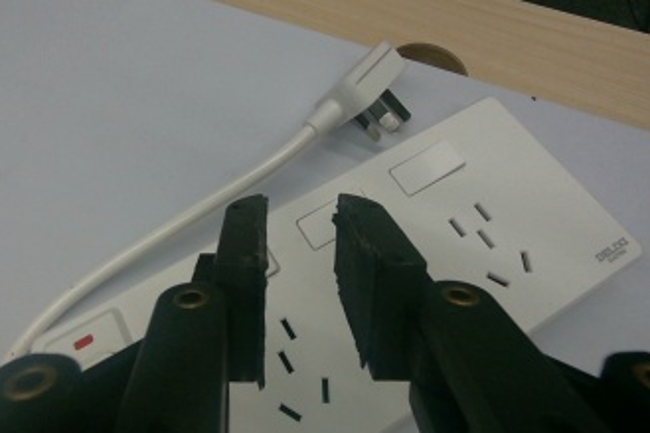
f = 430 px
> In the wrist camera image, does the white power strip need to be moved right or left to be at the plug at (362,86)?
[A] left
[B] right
A
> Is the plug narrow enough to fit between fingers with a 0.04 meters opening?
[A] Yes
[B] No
A
